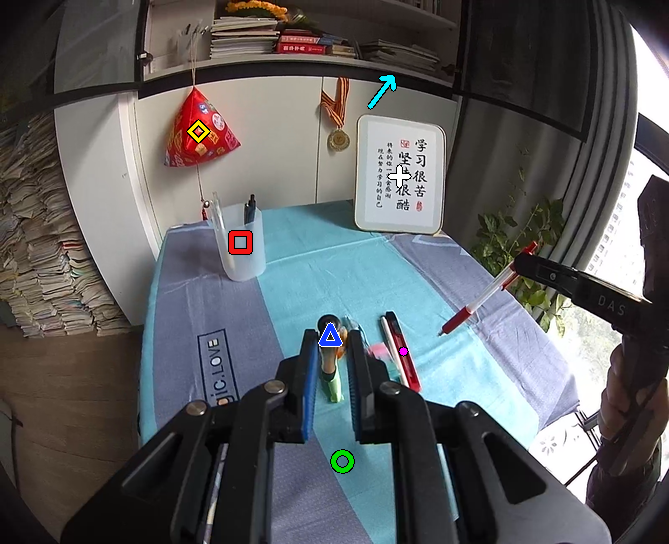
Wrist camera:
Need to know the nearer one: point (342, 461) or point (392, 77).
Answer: Point (342, 461).
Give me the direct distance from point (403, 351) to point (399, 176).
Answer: 34.3 cm.
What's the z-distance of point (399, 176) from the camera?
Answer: 47.5 cm.
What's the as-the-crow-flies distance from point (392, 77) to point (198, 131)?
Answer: 59.6 cm.
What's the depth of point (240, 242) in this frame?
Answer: 33.1 cm.
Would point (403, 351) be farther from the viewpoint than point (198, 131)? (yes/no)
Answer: No.
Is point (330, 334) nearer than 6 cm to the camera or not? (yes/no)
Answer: No.
